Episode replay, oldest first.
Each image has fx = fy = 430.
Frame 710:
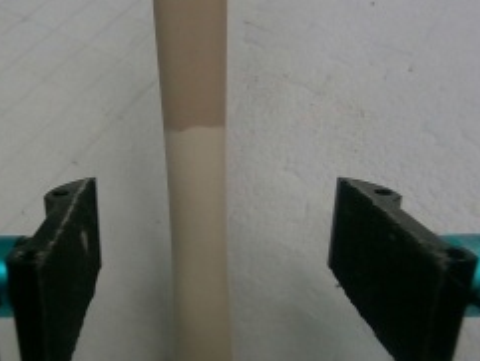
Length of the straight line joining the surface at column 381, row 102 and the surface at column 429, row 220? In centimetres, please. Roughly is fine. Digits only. 5
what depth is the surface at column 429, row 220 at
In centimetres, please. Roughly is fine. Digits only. 13
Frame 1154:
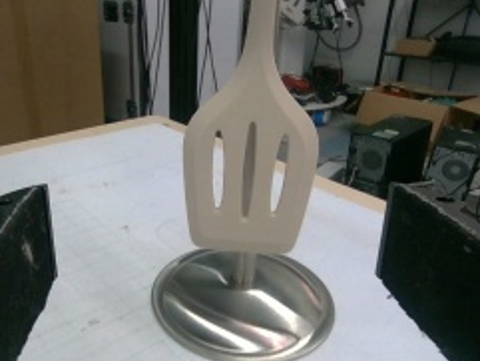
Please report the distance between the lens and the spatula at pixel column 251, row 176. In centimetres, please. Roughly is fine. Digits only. 26
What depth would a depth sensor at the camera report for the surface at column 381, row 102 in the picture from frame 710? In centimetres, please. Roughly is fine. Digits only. 16
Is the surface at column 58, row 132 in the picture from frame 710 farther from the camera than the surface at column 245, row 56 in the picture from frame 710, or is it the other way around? surface at column 245, row 56 in the picture from frame 710
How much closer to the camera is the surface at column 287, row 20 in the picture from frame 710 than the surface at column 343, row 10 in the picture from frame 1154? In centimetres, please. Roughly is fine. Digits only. 277
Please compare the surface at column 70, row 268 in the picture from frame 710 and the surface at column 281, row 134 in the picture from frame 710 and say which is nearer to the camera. surface at column 70, row 268 in the picture from frame 710
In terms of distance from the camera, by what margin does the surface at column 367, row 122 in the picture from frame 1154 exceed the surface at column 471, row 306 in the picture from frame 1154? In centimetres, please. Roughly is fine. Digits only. 271
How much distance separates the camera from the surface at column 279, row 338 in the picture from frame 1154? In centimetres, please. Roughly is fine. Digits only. 31
